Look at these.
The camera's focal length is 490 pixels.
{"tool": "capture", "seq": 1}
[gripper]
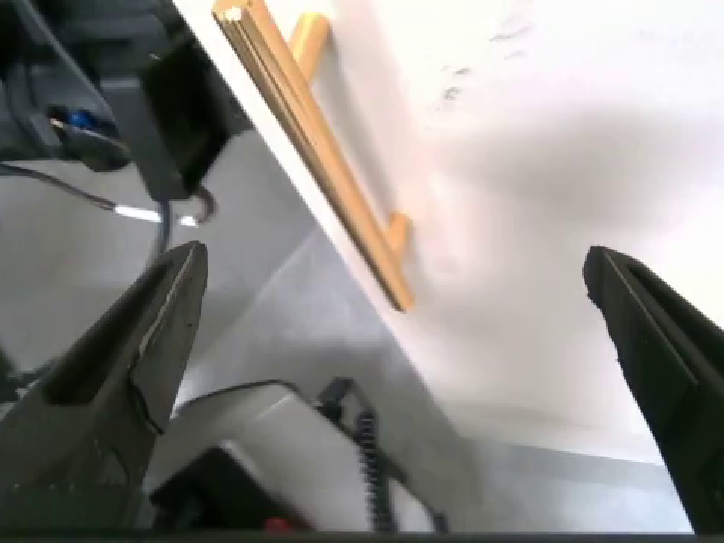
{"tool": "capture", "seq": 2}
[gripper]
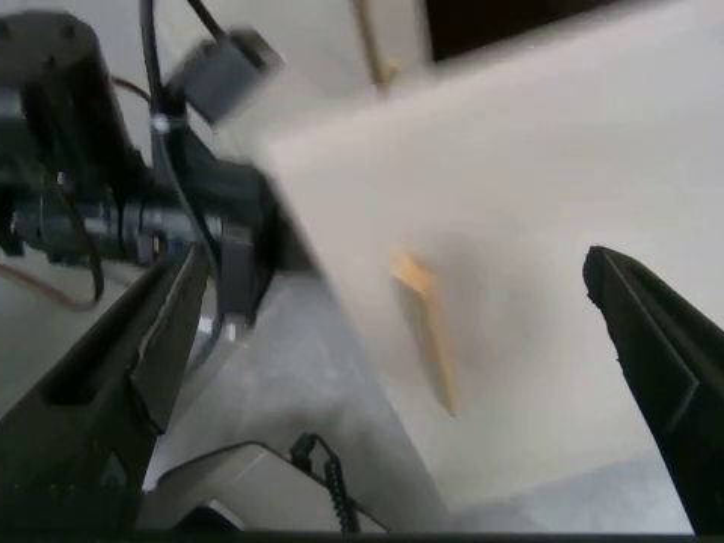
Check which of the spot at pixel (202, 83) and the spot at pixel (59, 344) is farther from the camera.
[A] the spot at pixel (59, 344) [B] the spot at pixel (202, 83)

A

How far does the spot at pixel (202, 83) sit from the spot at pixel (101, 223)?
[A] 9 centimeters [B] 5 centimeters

A

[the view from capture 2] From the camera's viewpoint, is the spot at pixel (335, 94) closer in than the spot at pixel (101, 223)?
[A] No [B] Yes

A

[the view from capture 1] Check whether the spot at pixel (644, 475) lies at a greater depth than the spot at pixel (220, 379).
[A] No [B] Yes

A

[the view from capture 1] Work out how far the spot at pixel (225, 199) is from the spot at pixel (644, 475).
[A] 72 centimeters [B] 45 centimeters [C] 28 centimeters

A

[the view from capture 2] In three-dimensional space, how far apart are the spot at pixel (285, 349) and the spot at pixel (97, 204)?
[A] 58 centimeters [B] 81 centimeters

B

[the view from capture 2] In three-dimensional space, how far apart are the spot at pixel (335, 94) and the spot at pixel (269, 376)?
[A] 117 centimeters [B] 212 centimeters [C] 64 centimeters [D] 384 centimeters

C

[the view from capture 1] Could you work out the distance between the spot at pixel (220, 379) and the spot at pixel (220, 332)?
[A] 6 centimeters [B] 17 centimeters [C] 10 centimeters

C

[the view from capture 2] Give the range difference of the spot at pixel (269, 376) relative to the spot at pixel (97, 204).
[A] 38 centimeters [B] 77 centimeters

B

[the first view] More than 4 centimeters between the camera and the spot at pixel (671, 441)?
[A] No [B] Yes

B

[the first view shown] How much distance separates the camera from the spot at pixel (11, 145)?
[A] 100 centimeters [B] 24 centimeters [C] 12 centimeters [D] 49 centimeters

B

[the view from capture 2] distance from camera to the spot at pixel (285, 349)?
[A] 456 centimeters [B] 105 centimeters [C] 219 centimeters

B

